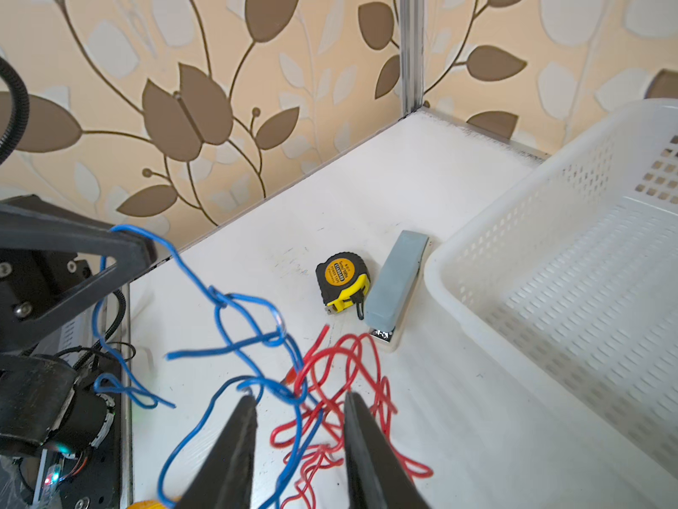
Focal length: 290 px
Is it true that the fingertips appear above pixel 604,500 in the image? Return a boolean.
True

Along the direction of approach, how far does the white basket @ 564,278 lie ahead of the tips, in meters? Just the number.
0.211

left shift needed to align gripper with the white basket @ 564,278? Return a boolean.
False

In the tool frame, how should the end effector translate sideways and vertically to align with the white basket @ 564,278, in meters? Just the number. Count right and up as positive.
0.306, -0.089

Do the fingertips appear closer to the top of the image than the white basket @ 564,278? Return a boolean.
False

